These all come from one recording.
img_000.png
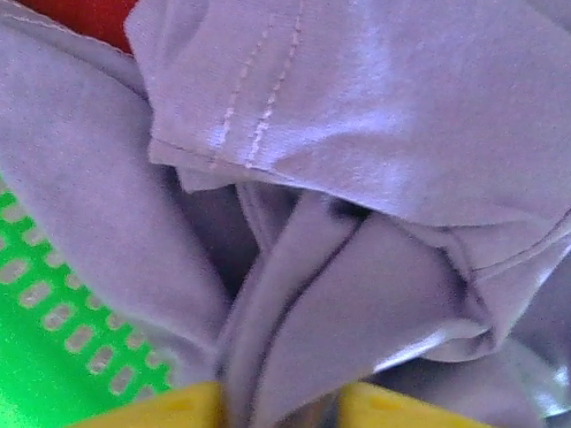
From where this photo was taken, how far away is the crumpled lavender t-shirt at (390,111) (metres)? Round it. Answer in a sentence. That's 0.08 m.
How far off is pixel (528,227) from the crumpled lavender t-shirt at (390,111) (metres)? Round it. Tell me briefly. Roughly 0.03 m.
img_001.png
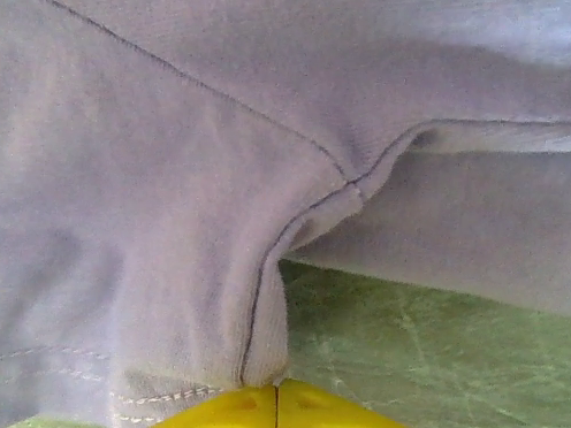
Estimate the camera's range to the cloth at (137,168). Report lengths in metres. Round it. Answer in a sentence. I'd say 0.10 m.
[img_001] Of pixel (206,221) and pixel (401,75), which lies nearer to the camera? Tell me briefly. Pixel (401,75), I think.
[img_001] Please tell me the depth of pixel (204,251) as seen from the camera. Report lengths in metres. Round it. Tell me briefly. Maybe 0.09 m.
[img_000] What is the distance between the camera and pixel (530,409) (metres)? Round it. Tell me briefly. Approximately 0.10 m.
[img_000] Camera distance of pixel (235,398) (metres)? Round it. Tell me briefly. Roughly 0.09 m.
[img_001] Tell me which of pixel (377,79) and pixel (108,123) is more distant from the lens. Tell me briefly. Pixel (108,123).
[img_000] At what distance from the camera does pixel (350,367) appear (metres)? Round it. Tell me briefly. Depth: 0.08 m.
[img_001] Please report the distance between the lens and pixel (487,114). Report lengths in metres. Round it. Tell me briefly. Close to 0.07 m.
